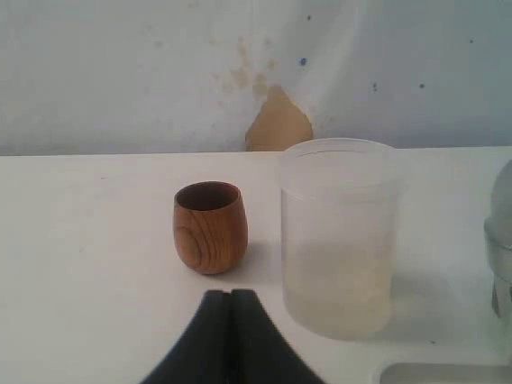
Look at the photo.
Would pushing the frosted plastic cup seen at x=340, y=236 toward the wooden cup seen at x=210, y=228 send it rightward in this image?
no
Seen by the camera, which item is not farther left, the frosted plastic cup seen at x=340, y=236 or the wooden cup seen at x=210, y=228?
the frosted plastic cup
